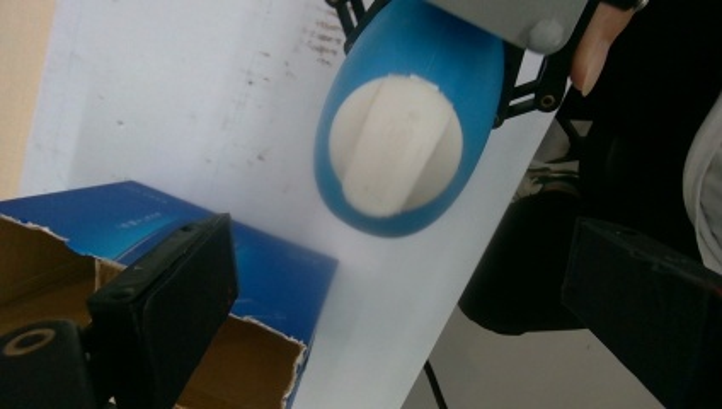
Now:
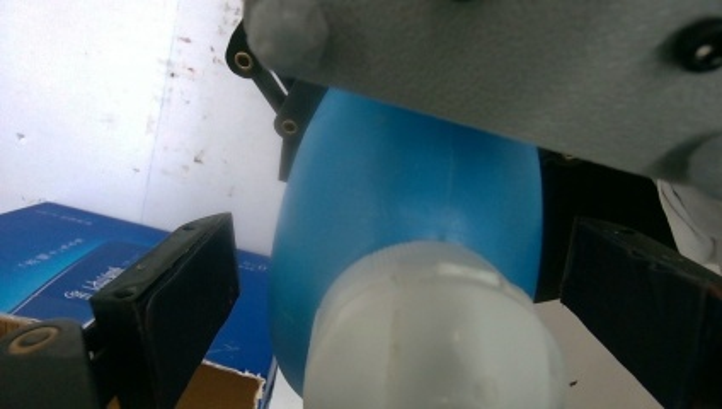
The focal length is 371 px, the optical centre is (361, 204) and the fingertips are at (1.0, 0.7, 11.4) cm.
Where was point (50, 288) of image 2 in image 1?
[139, 247]
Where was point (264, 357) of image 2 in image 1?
[306, 328]
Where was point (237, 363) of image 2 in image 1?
[284, 329]
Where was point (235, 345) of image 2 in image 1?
[282, 314]
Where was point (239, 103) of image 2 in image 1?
[302, 111]
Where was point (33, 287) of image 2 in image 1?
[127, 244]
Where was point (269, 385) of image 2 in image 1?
[308, 350]
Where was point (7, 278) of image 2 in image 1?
[109, 234]
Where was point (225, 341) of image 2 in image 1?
[273, 311]
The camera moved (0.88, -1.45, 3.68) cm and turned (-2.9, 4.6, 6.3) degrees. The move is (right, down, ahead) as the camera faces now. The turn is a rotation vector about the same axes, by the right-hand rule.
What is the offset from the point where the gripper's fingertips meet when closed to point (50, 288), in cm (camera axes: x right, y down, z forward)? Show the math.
Match in image 1: (139, 247)
Lens distortion: small
With the camera's turn undone = (139, 247) rotated by (2.9, -4.6, -6.3) degrees = (104, 257)
Shift in x = 104 - 50 = 54 px
Pixels from centre = 104 - 361 = -257 px
Depth = (focal length * move right - pixels from centre * move ahead) / shift = (371 * 0.88 - (-257) * 3.68) / 54 = (326.48 - (-945.76)) / 54 = 1272.24 / 54 = 23.6 cm
Right of the camera ≈ -20.1 cm
Down from the camera ≈ 5.4 cm
Offset = (right, down, depth) - fingertips = (-20.1, 5.4, 23.6) - (1.0, 0.7, 11.4) = (-21.1, 4.7, 12.2) cm
Would closing now pinch that exact spot? no
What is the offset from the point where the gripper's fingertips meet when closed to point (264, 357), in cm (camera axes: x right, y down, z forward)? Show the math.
Match in image 1: (306, 328)
Lens distortion: small
With the camera's turn undone = (306, 328) rotated by (2.9, -4.6, -6.3) degrees = (289, 316)
Shift in y = 316 - 357 = -41 px
Pixels from centre = 316 - 204 = 112 px
Depth = (focal length * move down - pixels from centre * move ahead) / shift = (371 * (-1.45) - 112 * 3.68) / (-41) = (-537.95 - 412.16) / (-41) = -950.11 / (-41) = 23.2 cm
Right of the camera = (x - centre x) * depth / focal length = (264 - 361) * 23.2 / 371 = -6.1 cm
Down from the camera = (y - centre y) * depth / focal length = (357 - 204) * 23.2 / 371 = 9.6 cm
Offset = (right, down, depth) - fingertips = (-6.1, 9.6, 23.2) - (1.0, 0.7, 11.4) = (-7.1, 8.9, 11.8) cm
Would closing now pinch that exact spot? no
